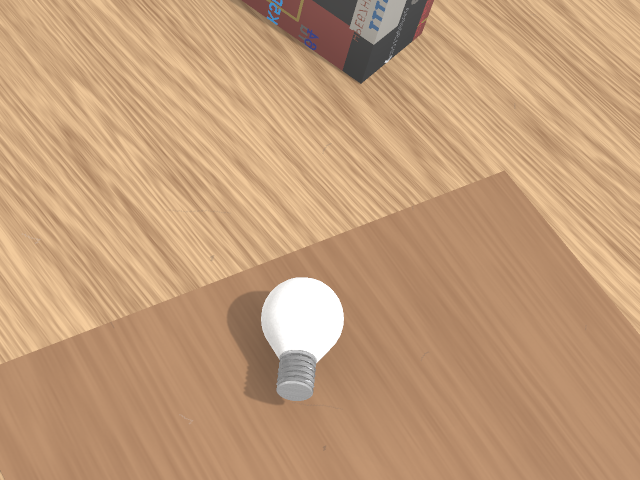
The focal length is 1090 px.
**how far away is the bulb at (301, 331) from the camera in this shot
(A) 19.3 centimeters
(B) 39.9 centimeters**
(B)

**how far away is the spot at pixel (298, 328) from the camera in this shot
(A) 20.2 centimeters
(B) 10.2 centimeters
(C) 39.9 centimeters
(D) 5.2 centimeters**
(C)

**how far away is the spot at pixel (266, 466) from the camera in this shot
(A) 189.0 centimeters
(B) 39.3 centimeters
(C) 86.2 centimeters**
(B)

